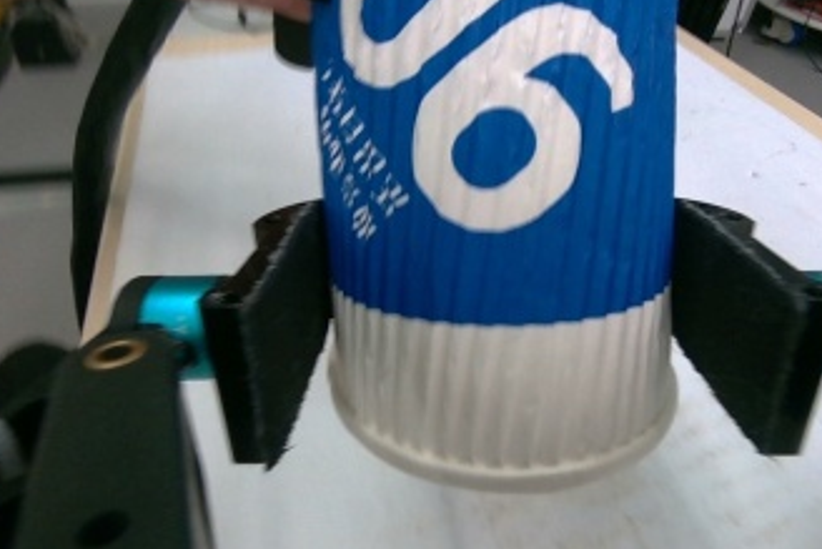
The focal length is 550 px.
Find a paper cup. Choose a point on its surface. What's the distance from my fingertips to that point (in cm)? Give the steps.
Where the fingertips would meet: pixel (496, 299), depth ~ 11.2 cm
Paper cup: pixel (494, 71), depth ~ 8.0 cm
Ahead = object depth - fingertip depth = 8.0 - 11.2 = -3.2 cm
Right of the fingertips ~ -0.3 cm
Down from the fingertips ~ -3.5 cm
Total distance = sqrt(ahead**2 + right**2 + down**2) = sqrt((-3.2)**2 + (-0.3)**2 + (-3.5)**2) = 4.8 cm
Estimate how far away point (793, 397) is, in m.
0.08
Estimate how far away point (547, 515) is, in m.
0.20
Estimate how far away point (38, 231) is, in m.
1.28
